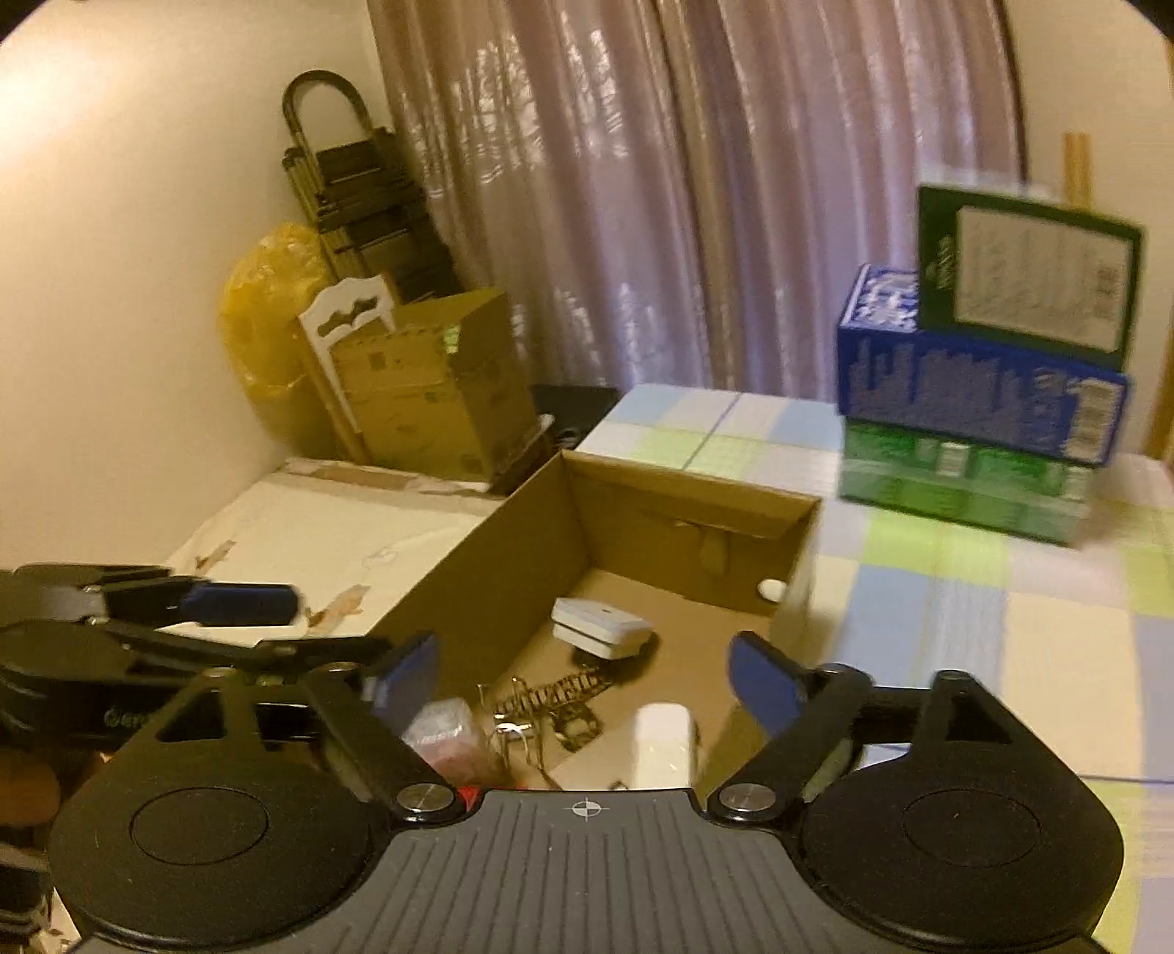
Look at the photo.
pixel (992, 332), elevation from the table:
0.199 metres
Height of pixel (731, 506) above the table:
0.110 metres
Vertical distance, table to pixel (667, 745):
0.033 metres
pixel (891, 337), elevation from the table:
0.181 metres
